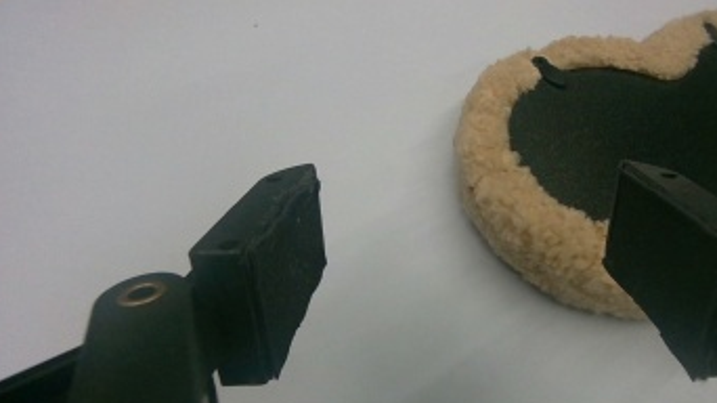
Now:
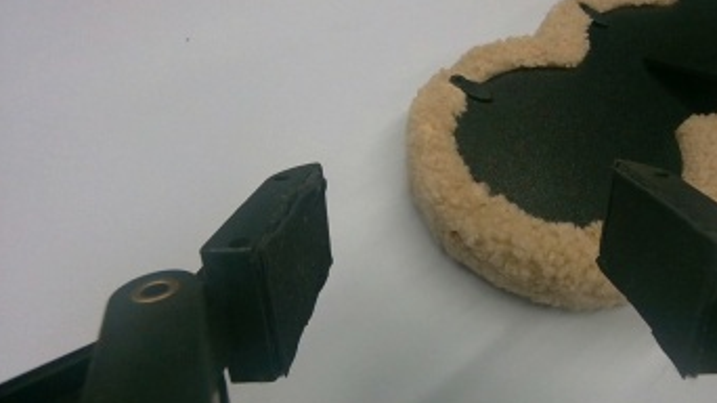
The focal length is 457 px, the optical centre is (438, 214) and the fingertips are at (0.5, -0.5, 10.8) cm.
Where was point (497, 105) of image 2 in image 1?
[568, 93]
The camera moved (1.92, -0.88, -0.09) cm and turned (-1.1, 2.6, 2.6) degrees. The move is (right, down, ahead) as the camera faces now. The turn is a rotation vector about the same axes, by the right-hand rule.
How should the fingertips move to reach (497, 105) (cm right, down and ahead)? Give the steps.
Match in image 1: (568, 93)
Lens distortion: small
With the camera's turn undone = (568, 93) rotated by (1.1, -2.6, -2.6) degrees = (541, 80)
Parallax in x = 541 - 497 = 44 px
Pixels from centre = 541 - 438 = 103 px
Depth = (focal length × move right - pixels from centre × move ahead) / parallax = (457 × 1.92 - 103 × (-0.09)) / 44 = (877.44 - (-9.27)) / 44 = 886.71 / 44 = 20.2 cm
Right of the camera = (x - centre x) × depth / focal length = (497 - 438) × 20.2 / 457 = 2.6 cm
Down from the camera = (y - centre y) × depth / focal length = (105 - 214) × 20.2 / 457 = -4.8 cm
Offset = (right, down, depth) - fingertips = (2.6, -4.8, 20.2) - (0.5, -0.5, 10.8) = (2.1, -4.3, 9.4) cm
If I closed now, would that point be between the fingertips? no
